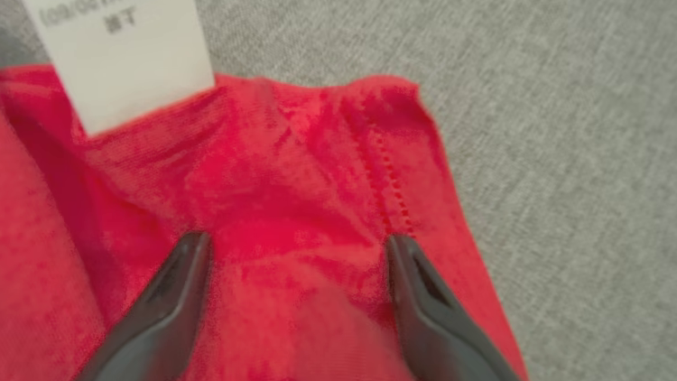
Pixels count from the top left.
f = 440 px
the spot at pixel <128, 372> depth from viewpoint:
6 centimetres
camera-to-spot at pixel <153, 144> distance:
8 centimetres
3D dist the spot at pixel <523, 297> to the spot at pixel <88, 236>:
10 centimetres
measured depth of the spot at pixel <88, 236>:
9 centimetres
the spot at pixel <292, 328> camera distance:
8 centimetres
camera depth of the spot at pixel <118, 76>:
7 centimetres
